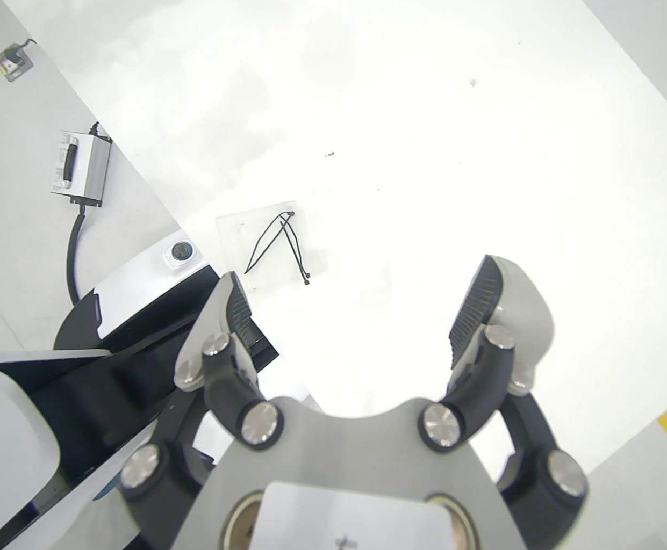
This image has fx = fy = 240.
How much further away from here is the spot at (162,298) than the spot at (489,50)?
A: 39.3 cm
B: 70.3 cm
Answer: A
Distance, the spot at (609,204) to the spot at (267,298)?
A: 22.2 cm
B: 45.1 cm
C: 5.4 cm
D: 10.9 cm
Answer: B
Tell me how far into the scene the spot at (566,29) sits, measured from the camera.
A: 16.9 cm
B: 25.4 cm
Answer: B
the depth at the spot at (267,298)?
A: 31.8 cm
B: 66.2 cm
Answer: A
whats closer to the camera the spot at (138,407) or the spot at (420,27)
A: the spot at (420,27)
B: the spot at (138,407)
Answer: A
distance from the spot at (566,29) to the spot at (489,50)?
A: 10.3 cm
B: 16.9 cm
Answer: A
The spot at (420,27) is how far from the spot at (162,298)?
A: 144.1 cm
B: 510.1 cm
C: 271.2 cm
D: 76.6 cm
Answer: D
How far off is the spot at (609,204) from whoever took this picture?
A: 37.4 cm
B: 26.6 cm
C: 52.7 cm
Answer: B
